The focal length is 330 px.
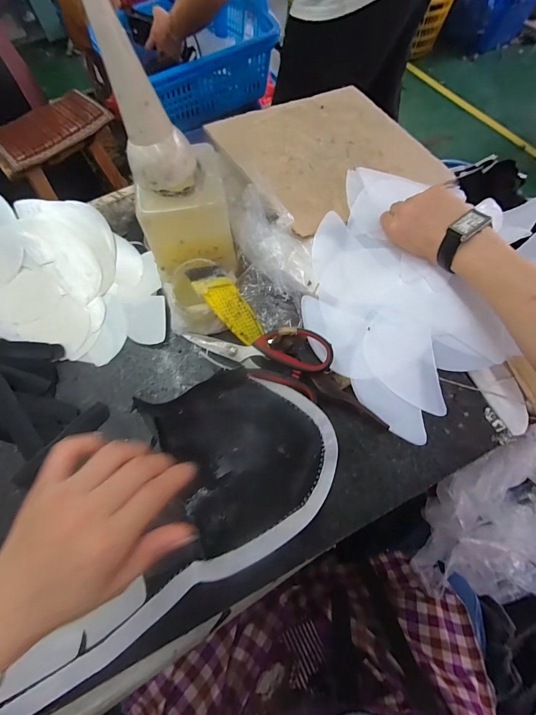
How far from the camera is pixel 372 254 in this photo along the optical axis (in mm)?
415

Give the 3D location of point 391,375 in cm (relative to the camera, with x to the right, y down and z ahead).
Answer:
(14.3, 2.1, 37.9)

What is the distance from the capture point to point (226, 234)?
0.406m

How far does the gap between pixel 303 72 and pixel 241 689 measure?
50.22 inches

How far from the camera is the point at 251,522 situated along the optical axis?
314 mm

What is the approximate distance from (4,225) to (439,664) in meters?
0.824

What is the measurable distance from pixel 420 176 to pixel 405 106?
2225 millimetres

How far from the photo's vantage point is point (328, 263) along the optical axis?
416mm

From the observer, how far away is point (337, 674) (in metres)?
0.396

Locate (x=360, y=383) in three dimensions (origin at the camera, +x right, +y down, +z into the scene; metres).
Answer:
(0.106, 0.029, 0.377)

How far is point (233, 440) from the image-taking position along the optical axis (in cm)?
34.3

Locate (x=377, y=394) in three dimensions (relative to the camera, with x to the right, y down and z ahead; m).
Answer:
(0.126, 0.042, 0.377)

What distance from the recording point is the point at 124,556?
0.185m

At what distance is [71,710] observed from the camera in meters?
0.294

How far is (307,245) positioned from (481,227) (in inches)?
7.32

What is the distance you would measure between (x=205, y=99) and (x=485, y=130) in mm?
1797

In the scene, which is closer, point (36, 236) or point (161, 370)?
point (161, 370)

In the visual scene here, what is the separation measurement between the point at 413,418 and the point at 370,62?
0.957m

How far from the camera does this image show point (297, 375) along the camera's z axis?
369mm

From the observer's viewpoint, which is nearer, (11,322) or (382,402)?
(382,402)

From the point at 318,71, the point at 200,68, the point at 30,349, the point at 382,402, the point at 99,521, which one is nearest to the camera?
the point at 99,521

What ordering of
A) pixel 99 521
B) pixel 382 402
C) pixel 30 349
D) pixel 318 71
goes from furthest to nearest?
pixel 318 71, pixel 30 349, pixel 382 402, pixel 99 521

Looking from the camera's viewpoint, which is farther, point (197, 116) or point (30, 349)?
point (197, 116)
